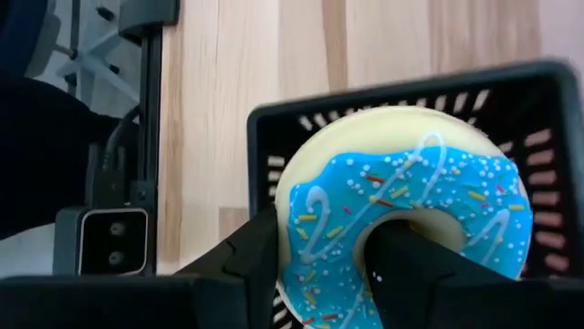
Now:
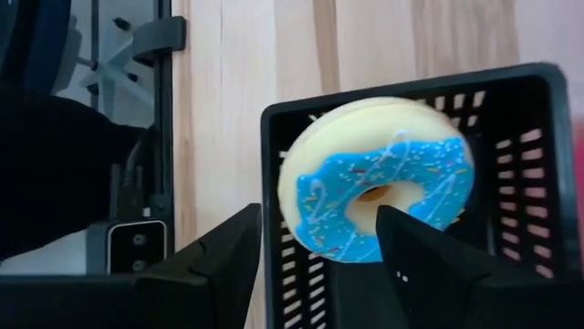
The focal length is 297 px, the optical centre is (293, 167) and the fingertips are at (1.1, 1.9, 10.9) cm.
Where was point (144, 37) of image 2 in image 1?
[132, 10]
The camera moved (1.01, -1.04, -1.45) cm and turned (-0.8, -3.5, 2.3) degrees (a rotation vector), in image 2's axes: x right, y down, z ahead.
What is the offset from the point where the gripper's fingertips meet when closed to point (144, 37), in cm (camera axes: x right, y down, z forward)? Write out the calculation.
Same point in image 1: (132, 10)
Lens distortion: small
Corrected for the turn = (132, 10) rotated by (0.8, 3.5, -2.3) degrees = (148, 16)
Parallax in y = 16 - 37 = -21 px
Pixels from centre = 16 - 167 = -151 px
Depth = (focal length * move down - pixels from centre * move ahead) / parallax = (297 * (-1.04) - (-151) * (-1.45)) / (-21) = (-308.88 - 218.95) / (-21) = -527.83 / (-21) = 25.1 cm
Right of the camera ≈ -12.7 cm
Down from the camera ≈ -11.1 cm
Offset = (right, down, depth) - fingertips = (-12.7, -11.1, 25.1) - (1.1, 1.9, 10.9) = (-13.8, -13.0, 14.2) cm
Between the fingers? no
